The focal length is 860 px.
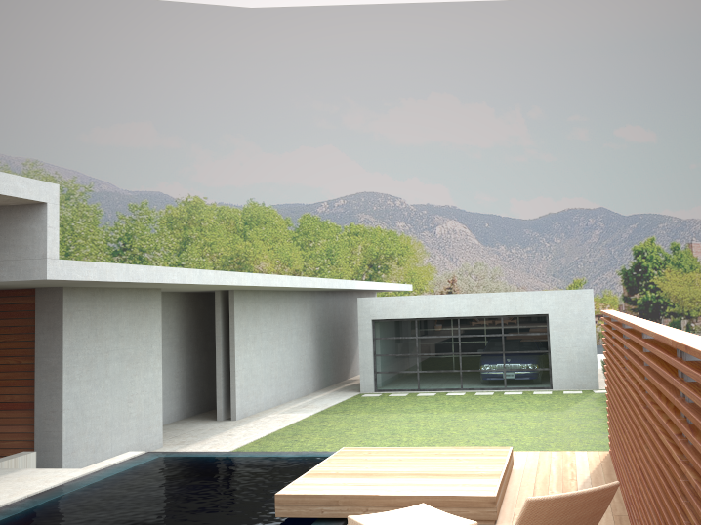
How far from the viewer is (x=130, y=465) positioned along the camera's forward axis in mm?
11215

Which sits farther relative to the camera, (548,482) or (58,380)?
(58,380)

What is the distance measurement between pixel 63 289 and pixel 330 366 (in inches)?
608

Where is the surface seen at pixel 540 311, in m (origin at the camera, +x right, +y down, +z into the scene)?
(5.38, 1.40, 24.37)

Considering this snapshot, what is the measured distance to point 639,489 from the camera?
6225 mm

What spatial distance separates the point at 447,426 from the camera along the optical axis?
701 inches

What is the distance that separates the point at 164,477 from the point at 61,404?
375 centimetres

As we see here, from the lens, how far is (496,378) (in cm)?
2475

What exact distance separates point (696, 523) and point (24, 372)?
12.3m

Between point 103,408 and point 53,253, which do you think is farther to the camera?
point 103,408

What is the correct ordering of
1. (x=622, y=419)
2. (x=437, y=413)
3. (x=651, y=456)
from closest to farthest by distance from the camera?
1. (x=651, y=456)
2. (x=622, y=419)
3. (x=437, y=413)

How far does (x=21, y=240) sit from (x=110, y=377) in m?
4.75

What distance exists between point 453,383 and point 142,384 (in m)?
11.5

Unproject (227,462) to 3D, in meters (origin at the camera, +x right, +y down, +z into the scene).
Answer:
(-1.55, 2.53, 11.20)

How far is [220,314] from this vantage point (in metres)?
20.3

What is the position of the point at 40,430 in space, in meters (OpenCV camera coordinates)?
(-4.68, 2.53, 13.41)

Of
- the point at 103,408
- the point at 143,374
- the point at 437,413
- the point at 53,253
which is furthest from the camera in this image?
the point at 437,413

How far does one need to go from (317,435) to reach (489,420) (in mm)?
3843

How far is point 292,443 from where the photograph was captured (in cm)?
1640

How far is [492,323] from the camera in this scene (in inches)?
978

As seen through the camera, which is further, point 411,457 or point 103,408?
point 103,408

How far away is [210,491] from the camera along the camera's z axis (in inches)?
373

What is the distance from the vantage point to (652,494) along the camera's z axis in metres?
5.32
